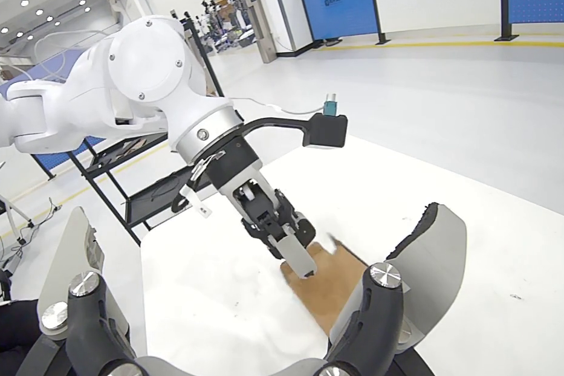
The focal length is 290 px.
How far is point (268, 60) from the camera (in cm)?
491.4
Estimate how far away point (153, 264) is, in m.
0.64
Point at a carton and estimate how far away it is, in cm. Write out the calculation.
Pixel: (337, 286)
Edges: (301, 301), (358, 258)
Span in pixels = √((358 - 301)² + (301 - 258)²) = 71 px
Real span ≈ 10.7 cm
Depth = focal length · real span / span in pixels = 290 · 10.7 / 71 = 43.7 cm
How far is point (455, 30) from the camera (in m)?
2.75
